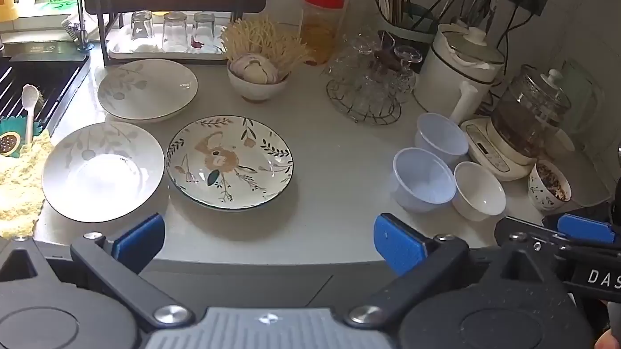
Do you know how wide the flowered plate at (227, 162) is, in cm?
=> About 18.6 cm across.
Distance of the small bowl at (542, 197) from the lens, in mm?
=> It's about 503 mm away.
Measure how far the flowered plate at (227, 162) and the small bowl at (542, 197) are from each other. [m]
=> Roughly 0.628 m.
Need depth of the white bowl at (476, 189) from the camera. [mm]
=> Looks like 533 mm.
